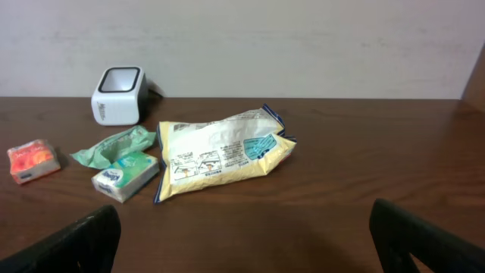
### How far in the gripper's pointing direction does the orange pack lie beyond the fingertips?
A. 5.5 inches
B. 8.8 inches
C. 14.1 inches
B

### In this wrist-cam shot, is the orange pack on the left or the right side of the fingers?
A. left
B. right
A

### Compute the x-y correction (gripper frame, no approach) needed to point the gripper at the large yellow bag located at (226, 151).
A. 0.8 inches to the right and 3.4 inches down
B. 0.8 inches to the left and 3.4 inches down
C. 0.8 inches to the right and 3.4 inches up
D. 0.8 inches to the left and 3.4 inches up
B

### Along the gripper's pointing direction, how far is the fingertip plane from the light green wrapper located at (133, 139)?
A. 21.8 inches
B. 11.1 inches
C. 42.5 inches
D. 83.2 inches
B

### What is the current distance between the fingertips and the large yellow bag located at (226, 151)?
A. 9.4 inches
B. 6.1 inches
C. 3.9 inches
A

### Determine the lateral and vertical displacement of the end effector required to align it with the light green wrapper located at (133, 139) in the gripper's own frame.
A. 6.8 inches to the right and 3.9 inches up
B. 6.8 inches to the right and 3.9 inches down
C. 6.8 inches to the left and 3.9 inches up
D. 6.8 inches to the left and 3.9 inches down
D

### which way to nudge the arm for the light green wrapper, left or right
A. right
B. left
B

